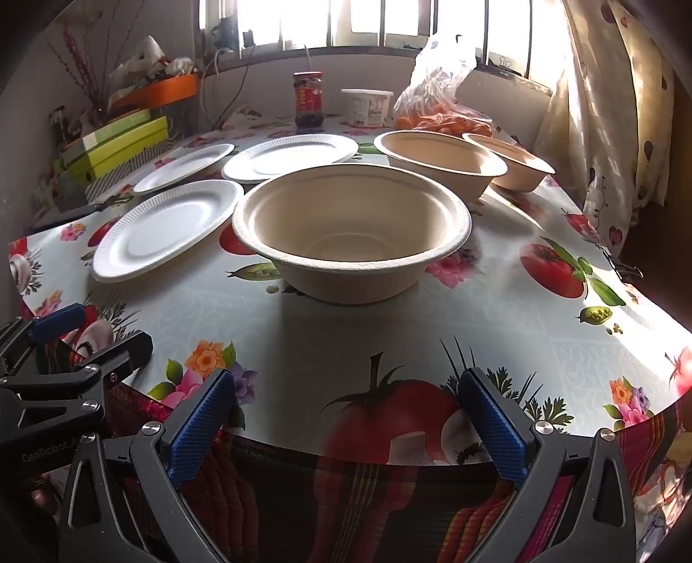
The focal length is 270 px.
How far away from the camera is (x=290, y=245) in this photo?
0.170 m

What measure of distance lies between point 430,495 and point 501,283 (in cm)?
14.0

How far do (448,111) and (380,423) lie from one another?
0.533 metres

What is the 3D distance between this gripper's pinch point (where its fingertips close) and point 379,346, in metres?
0.019

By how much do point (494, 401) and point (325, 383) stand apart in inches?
2.85

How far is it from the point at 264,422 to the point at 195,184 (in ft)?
0.952

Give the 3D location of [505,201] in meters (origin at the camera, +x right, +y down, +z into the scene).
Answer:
(0.186, -0.108, 0.256)

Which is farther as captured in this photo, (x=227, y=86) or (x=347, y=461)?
(x=227, y=86)

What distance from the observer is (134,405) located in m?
0.100

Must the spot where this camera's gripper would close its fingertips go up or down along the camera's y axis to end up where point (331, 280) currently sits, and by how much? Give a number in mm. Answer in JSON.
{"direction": "up", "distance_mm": 42}

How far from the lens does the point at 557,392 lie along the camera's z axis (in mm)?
102

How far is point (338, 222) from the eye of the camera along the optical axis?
0.192 metres

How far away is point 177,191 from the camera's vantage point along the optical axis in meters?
0.261

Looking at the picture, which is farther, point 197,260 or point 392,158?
point 392,158

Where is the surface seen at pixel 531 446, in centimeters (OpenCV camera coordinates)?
(5.4, 4.4, 5.4)

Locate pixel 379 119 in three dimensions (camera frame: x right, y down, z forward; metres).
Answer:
(0.076, -0.386, 0.497)

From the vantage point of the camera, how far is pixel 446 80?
350mm

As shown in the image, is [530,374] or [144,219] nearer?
[530,374]

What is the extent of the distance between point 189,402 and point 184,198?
0.267 meters

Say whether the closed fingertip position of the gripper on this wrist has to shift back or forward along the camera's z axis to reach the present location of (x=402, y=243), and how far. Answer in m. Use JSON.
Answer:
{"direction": "forward", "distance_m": 0.047}

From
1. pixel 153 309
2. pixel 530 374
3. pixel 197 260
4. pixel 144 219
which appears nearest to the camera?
pixel 530 374

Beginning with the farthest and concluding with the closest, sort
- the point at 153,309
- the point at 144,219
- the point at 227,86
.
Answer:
1. the point at 227,86
2. the point at 144,219
3. the point at 153,309

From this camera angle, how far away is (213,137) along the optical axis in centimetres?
52.3

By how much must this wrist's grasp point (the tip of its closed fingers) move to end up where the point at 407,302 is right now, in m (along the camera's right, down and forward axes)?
(0.034, -0.031, 0.019)

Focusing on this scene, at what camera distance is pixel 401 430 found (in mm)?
98

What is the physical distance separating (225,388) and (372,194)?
0.158 metres

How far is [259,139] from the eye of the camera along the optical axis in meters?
0.446
